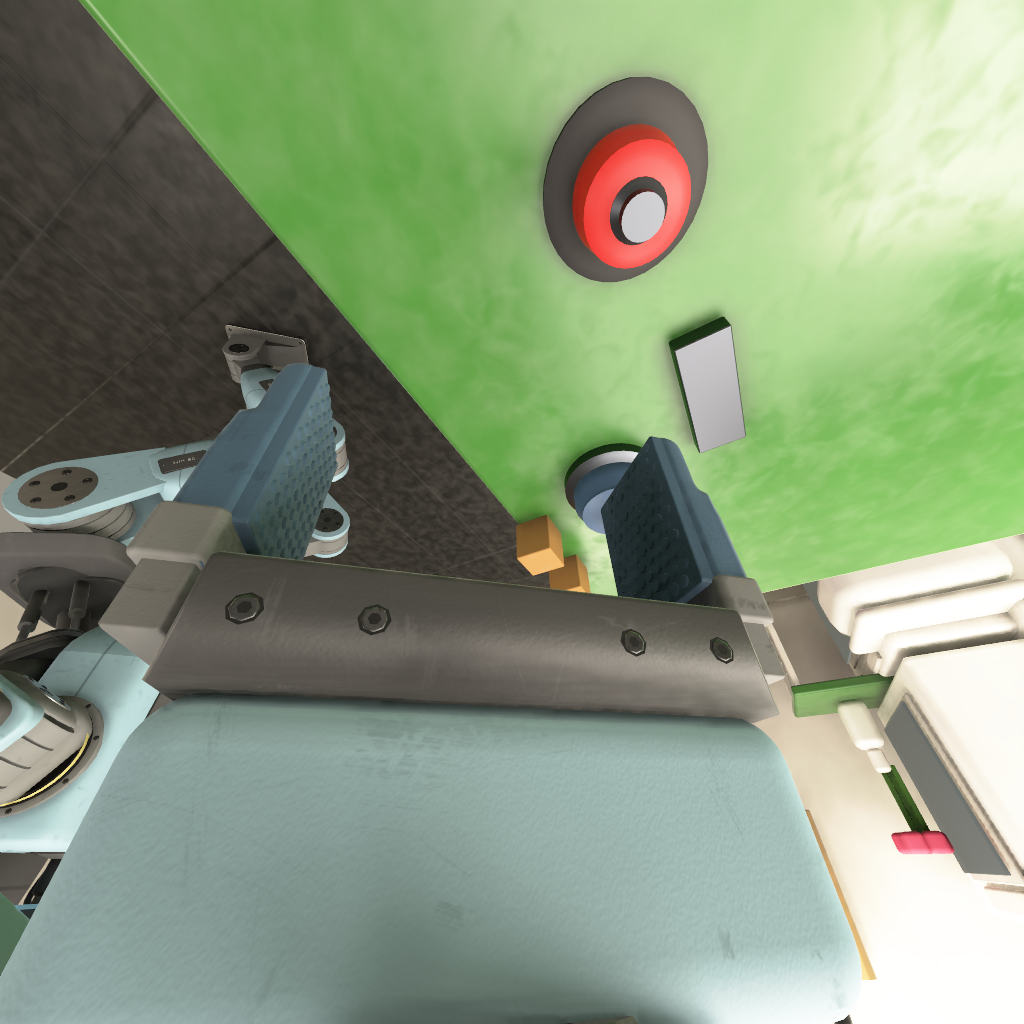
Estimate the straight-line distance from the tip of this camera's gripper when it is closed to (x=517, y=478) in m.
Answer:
0.38

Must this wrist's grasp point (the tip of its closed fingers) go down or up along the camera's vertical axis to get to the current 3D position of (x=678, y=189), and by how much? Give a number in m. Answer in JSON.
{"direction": "up", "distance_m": 0.180}

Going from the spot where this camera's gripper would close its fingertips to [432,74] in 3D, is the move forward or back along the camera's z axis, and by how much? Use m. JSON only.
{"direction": "forward", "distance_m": 0.120}

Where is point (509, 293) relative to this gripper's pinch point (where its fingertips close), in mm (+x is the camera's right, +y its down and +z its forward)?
(5, -170, 217)

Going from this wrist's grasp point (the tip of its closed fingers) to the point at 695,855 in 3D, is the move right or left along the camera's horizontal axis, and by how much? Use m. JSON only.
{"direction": "right", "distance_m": 0.031}

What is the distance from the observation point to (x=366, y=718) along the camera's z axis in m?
0.05

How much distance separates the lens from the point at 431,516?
1894 millimetres

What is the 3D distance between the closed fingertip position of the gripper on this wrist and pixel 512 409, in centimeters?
31.8

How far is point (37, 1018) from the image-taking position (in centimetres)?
3.3

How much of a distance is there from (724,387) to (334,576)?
428 mm

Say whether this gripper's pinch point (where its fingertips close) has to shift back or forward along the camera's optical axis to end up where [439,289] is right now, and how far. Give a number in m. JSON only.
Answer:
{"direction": "forward", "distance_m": 0.214}

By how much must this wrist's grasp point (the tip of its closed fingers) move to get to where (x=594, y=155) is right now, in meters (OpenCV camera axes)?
(0.061, -0.211, 0.128)

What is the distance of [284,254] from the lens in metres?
1.08

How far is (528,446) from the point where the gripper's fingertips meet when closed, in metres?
0.35

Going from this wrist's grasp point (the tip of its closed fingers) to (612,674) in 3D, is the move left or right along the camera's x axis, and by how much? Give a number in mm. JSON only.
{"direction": "right", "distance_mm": 24}

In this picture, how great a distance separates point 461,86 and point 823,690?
2135 millimetres

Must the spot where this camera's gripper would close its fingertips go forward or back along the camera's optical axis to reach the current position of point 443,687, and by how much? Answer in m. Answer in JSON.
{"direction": "back", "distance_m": 0.073}

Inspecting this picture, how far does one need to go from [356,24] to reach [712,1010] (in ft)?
1.34

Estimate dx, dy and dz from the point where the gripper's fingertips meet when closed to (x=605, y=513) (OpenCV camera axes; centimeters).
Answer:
(4.2, 2.0, 1.8)

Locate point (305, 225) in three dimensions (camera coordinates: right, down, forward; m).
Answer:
(-0.160, -0.222, 0.309)
